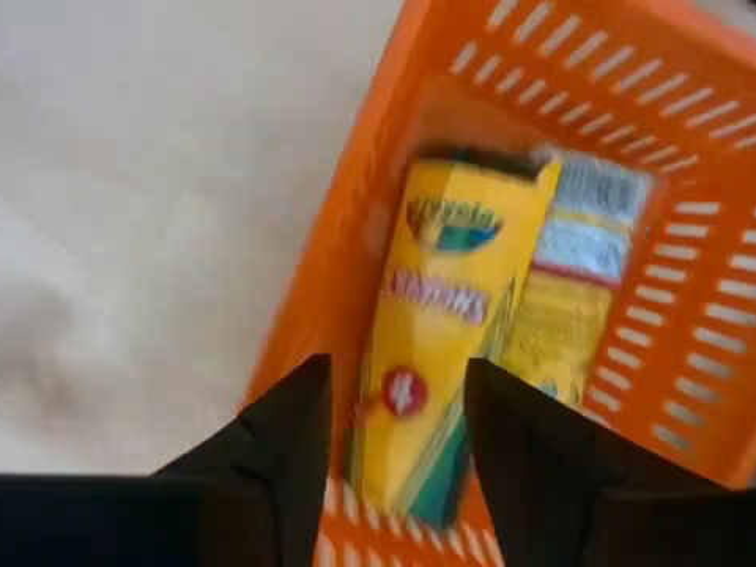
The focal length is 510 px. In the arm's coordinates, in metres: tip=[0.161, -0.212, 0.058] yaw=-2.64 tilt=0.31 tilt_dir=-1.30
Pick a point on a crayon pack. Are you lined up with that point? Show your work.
Crayon pack: pixel (446, 317)
Where the gripper would land: (369, 349)
Error right in the picture ≈ 0.021 m
Error up in the picture ≈ 0.011 m
Picture right, in the arm's axes = (cos(yaw), sin(yaw)) = (cos(-2.64), sin(-2.64)) = (-0.877, -0.481)
Picture up, in the arm's axes = (-sin(yaw), cos(yaw)) = (0.481, -0.877)
Move = error right * picture right + error up * picture up = 0.021 * (-0.877, -0.481) + 0.011 * (0.481, -0.877) = (-0.013, -0.020) m
Target = tip + move = (0.161, -0.212) + (-0.013, -0.020) = (0.148, -0.232) m
Length of the move = sqrt((-0.013)^2 + (-0.020)^2) = 0.024 m
Lined up (within 0.02 m)? 0.024 >= 0.02, so no
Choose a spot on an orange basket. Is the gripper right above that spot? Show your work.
Orange basket: pixel (596, 189)
Where the gripper would land: (369, 349)
Error right in the picture ≈ 0.074 m
Error up in the picture ≈ 0.050 m
Picture right, in the arm's axes = (cos(yaw), sin(yaw)) = (cos(-2.64), sin(-2.64)) = (-0.877, -0.481)
Picture up, in the arm's axes = (-sin(yaw), cos(yaw)) = (0.481, -0.877)
Move = error right * picture right + error up * picture up = 0.074 * (-0.877, -0.481) + 0.050 * (0.481, -0.877) = (-0.041, -0.079) m
Target = tip + move = (0.161, -0.212) + (-0.041, -0.079) = (0.120, -0.291) m
Length of the move = sqrt((-0.041)^2 + (-0.079)^2) = 0.089 m
Lined up (within 0.02 m)? 0.089 >= 0.02, so no
